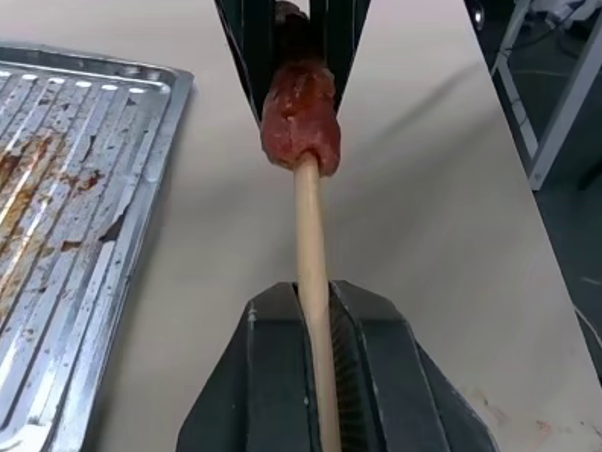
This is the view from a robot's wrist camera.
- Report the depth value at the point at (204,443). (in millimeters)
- The depth is 63 mm.
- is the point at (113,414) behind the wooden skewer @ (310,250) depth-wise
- Yes.
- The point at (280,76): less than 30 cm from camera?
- Yes.
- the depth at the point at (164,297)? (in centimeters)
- Roughly 18.7 cm from the viewpoint.
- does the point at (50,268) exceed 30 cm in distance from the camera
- No.
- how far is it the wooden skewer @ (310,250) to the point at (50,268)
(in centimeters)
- Close to 11.7 cm.
